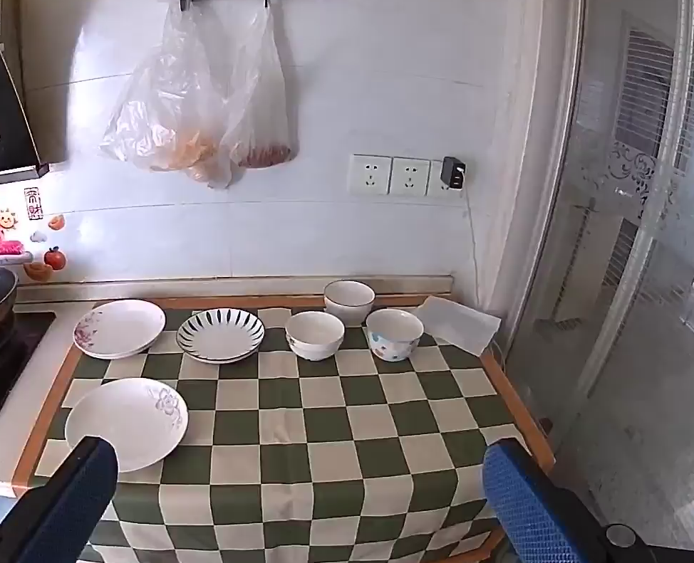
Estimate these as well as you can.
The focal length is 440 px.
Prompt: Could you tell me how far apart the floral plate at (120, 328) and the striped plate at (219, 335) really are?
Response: about 23.2cm

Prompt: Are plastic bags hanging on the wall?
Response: Yes, they are.

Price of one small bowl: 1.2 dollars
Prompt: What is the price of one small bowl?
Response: 1.2 dollars

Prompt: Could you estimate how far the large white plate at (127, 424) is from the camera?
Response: about 63.1cm

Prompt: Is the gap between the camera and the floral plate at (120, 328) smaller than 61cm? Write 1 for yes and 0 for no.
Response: 0

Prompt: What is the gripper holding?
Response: The gripper isn't holding anything.

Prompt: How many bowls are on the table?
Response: Three bowls.

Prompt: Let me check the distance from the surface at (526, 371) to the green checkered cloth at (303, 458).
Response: about 59.2cm

